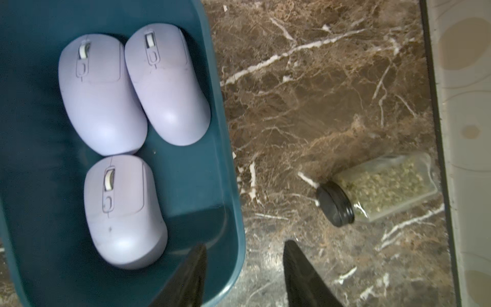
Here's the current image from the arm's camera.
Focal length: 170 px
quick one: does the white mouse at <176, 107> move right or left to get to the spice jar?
right
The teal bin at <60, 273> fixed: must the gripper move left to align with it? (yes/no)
yes
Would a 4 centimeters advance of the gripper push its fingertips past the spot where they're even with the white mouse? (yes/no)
no
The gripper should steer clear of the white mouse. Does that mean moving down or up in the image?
down
